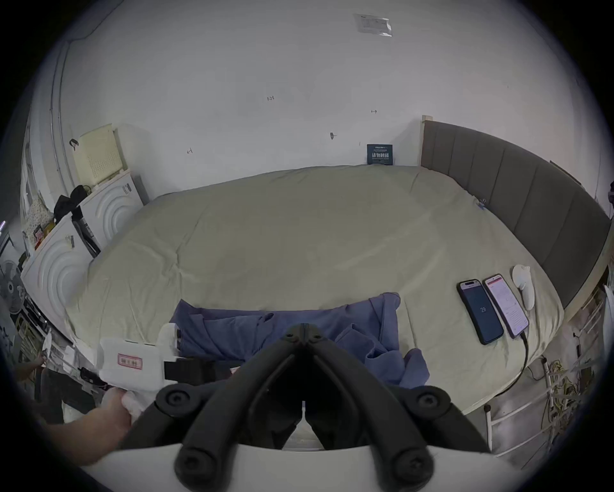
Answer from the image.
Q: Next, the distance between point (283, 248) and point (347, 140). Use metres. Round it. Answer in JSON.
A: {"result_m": 0.90}
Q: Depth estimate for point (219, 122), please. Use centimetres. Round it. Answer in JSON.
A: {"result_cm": 89}
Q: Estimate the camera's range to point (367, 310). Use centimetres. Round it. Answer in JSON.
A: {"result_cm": 25}
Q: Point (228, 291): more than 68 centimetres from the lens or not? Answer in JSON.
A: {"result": false}
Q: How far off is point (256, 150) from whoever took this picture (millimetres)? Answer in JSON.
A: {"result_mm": 1023}
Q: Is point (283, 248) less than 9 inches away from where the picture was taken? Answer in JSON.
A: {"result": false}
